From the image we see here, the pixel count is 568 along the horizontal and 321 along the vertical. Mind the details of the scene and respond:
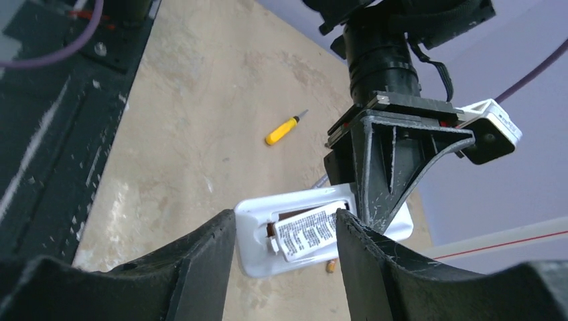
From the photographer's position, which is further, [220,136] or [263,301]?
[220,136]

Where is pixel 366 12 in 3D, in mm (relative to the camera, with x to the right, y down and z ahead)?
(68, -136, 258)

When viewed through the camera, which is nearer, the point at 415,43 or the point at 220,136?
the point at 415,43

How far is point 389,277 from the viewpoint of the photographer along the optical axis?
6.9 centimetres

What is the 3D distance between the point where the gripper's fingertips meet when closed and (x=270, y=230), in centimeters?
2.9

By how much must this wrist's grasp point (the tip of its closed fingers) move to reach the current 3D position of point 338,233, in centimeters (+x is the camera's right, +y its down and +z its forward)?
(2.5, 0.6, -1.4)

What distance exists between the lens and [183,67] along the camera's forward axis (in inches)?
17.37

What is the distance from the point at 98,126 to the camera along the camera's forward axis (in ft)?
1.073

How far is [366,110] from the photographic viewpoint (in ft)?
0.674

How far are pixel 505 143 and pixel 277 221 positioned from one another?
0.210 metres

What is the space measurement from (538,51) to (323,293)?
73.9 centimetres

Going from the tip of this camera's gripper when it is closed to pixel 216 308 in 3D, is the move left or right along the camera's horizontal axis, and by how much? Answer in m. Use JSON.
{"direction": "left", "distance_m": 0.024}

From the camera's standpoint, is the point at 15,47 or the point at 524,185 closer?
the point at 15,47

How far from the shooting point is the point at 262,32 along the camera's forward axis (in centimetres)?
61.8

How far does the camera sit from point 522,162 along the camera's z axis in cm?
63.2

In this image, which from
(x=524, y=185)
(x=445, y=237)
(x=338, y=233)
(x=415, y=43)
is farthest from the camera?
(x=445, y=237)

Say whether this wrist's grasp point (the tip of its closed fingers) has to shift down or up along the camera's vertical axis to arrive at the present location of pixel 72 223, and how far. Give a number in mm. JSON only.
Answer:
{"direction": "down", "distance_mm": 30}

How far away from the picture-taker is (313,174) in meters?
0.529

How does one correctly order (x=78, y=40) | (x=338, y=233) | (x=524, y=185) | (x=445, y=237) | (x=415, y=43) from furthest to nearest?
(x=445, y=237), (x=524, y=185), (x=78, y=40), (x=415, y=43), (x=338, y=233)

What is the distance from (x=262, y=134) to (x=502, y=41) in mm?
700

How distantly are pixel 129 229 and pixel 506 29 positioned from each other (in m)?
0.950

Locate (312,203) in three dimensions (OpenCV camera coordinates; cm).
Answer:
(1.5, 2.5, 19.0)

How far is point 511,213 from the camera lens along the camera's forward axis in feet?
2.040

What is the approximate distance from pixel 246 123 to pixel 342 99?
1.075 ft

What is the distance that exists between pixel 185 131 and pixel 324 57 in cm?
48.5

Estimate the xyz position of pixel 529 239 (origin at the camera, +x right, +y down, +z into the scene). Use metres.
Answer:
(0.327, 0.102, 0.391)

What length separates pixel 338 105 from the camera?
0.691 meters
